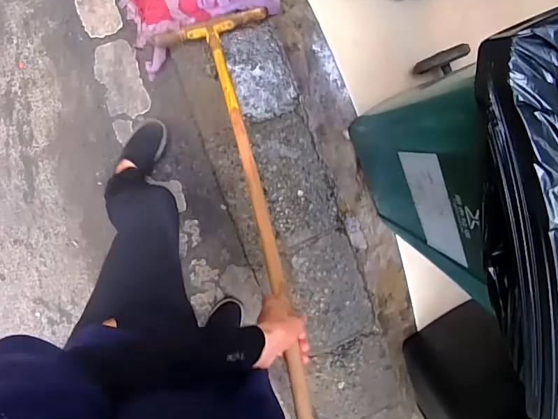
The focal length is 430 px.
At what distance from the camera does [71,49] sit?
115.7 cm

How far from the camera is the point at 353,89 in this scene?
1.189 m

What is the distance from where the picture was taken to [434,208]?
754 millimetres

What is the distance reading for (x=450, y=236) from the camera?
0.718m

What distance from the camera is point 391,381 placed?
1414mm

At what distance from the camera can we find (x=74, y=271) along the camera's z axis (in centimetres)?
121.1

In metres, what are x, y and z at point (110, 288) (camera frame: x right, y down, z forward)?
(-0.251, 0.122, 0.605)

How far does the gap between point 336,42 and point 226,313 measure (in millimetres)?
848

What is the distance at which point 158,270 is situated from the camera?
64.4cm

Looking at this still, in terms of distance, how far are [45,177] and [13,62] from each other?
1.341 feet

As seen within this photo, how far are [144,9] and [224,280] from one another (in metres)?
0.863

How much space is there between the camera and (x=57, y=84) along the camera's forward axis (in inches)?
45.33

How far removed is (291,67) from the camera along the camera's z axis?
1166 millimetres

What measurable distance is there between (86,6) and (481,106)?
1234mm

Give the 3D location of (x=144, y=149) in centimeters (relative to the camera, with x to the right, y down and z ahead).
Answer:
(-36.6, -16.5, 112.6)

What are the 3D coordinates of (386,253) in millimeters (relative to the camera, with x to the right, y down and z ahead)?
(337, 136, 1300)
